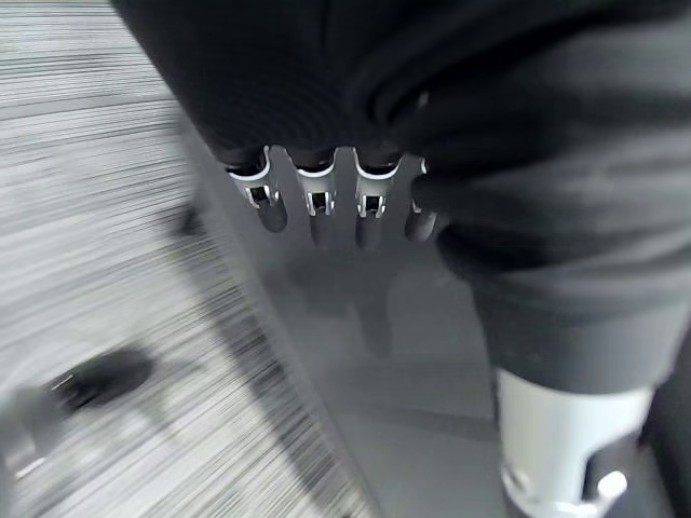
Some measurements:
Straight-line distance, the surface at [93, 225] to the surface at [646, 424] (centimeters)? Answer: ~70.1 cm
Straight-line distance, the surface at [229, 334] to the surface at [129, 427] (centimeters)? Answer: ~20.1 cm
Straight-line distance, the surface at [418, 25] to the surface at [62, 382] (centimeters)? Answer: ~63.5 cm
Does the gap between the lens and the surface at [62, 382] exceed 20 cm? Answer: yes
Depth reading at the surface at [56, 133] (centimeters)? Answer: ~52.7 cm
